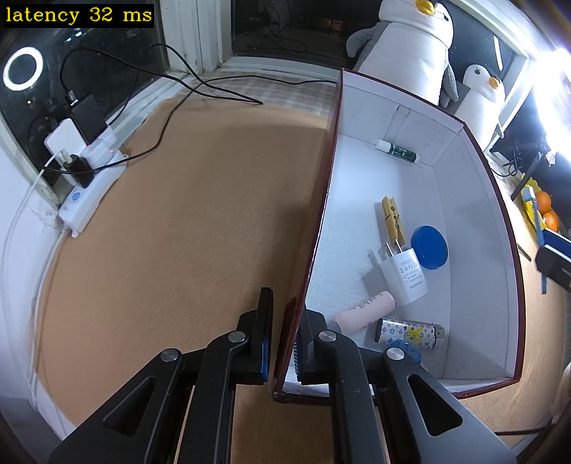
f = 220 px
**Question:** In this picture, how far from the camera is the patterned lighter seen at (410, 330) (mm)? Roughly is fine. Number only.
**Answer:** 165

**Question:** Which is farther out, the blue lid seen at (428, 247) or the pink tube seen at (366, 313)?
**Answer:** blue lid

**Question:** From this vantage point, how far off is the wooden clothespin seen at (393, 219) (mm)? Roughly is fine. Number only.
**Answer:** 215

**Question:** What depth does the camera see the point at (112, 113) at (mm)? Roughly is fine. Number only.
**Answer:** 262

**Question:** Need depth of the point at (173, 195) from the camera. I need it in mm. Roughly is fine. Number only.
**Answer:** 225

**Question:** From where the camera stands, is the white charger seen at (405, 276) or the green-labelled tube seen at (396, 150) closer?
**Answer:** white charger

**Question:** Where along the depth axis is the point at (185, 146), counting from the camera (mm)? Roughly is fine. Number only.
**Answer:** 262

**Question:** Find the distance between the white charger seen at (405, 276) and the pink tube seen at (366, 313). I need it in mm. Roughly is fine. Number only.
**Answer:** 52

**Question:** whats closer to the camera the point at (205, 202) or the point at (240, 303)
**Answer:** point at (240, 303)

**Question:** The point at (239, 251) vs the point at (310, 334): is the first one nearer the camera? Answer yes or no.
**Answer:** No

